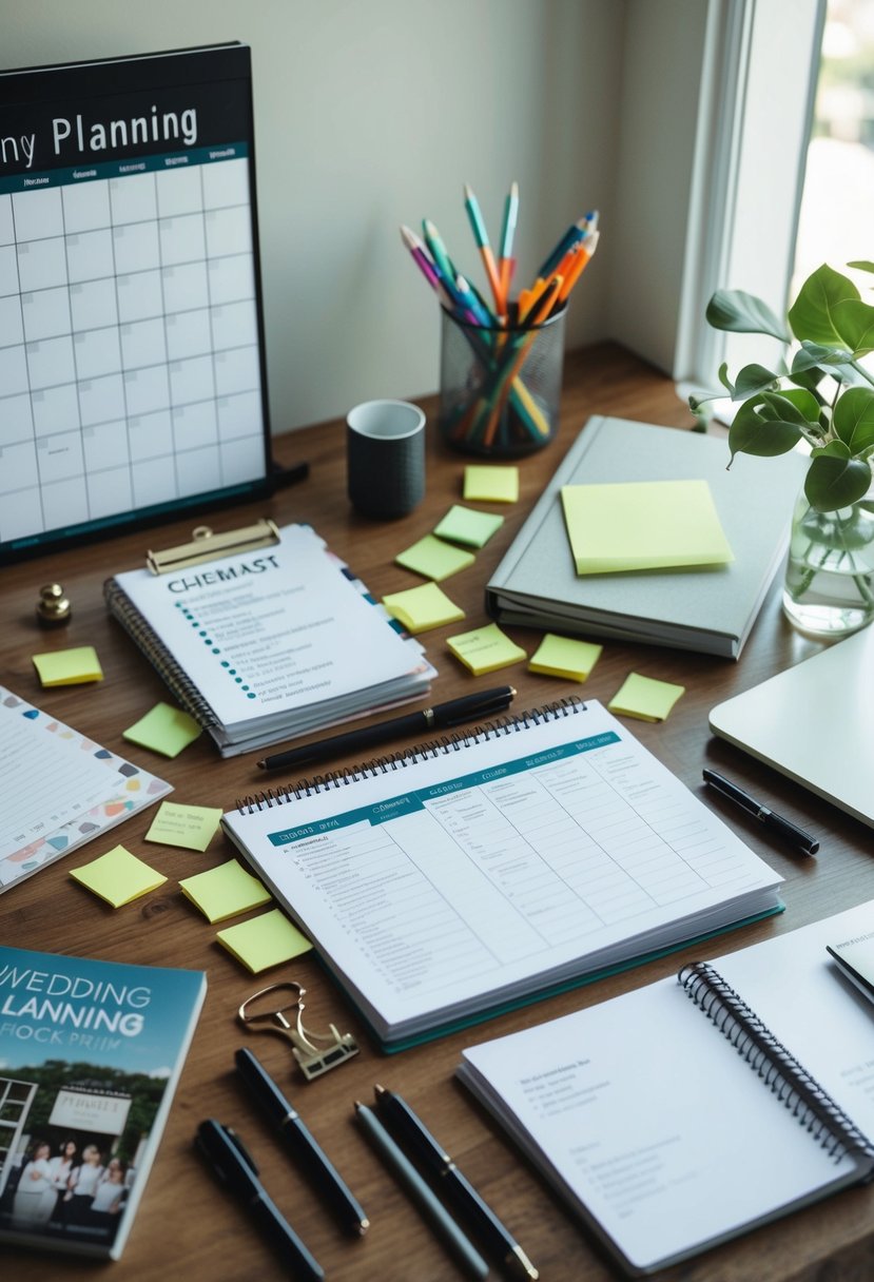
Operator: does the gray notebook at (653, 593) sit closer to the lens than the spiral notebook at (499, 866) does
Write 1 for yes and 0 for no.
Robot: 0
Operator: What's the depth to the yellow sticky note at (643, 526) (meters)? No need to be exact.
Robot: Its depth is about 1.21 m.
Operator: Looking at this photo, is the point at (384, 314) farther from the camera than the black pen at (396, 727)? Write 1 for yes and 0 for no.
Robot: 1
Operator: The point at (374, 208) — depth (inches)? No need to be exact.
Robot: I'd say 52 in.
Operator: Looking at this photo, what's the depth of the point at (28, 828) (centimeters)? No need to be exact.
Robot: About 104 cm from the camera.
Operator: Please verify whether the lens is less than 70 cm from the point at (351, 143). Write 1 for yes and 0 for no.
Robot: 0
